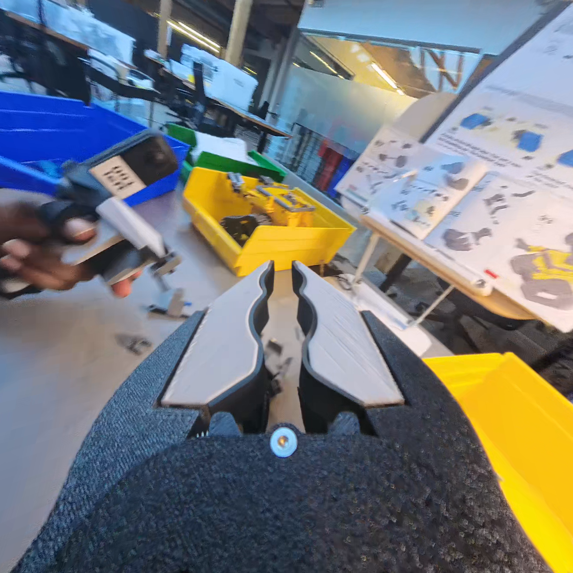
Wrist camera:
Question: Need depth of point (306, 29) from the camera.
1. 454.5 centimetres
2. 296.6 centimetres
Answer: 1.

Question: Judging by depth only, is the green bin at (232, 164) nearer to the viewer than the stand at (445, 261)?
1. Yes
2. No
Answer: 2.

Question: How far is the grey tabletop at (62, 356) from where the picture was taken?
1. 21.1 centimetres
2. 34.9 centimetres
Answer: 1.

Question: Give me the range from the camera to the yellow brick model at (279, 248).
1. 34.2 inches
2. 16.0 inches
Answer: 2.

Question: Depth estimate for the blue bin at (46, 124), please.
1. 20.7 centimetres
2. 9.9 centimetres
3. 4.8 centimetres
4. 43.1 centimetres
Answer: 4.

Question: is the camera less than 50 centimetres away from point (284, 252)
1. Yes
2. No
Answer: 1.

